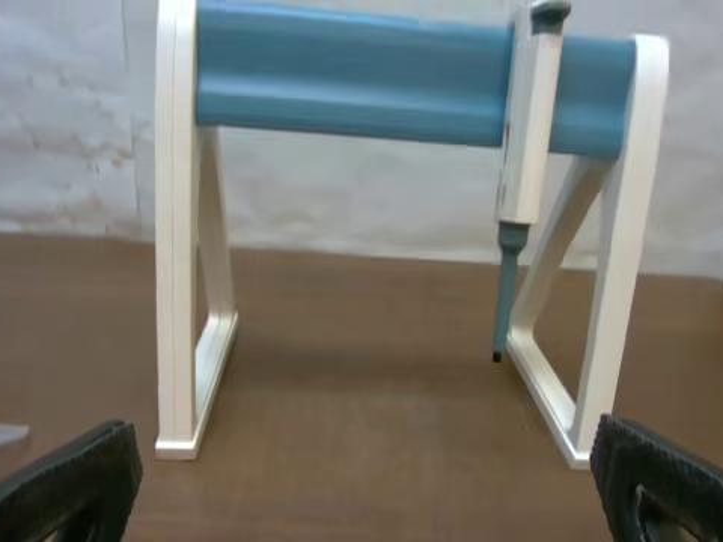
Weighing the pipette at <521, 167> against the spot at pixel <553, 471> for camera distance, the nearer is the pipette at <521, 167>.
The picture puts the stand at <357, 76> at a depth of twenty-nine centimetres.
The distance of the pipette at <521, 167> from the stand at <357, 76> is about eleven centimetres.
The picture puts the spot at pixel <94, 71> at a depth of fifty-six centimetres.
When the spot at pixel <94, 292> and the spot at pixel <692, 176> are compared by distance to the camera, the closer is the spot at pixel <94, 292>.
